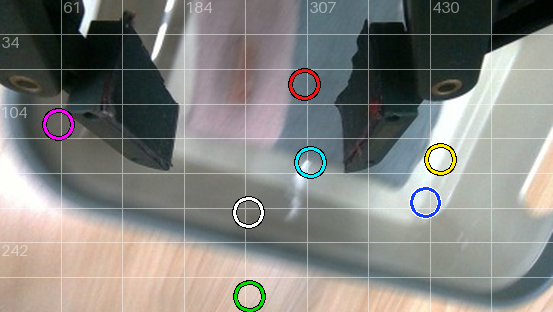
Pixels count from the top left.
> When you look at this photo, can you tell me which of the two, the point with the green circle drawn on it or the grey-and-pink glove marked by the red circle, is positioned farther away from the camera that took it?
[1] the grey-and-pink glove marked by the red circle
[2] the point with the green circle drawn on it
[2]
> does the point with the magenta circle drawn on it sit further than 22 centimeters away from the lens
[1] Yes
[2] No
[2]
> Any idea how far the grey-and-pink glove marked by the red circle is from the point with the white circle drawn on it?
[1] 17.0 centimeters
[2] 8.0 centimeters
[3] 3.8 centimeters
[2]
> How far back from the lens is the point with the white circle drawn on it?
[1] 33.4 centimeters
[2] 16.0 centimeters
[2]
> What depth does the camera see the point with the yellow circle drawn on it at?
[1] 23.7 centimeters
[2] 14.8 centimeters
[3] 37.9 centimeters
[1]
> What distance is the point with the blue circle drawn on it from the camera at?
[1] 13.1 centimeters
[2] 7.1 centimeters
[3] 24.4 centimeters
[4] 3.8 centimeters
[3]
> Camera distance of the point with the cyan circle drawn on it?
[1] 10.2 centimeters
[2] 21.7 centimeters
[2]
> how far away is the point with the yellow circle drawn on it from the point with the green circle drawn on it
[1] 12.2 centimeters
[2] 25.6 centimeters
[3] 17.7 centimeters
[3]
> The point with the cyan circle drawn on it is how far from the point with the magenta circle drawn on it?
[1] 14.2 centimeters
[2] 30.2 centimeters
[1]
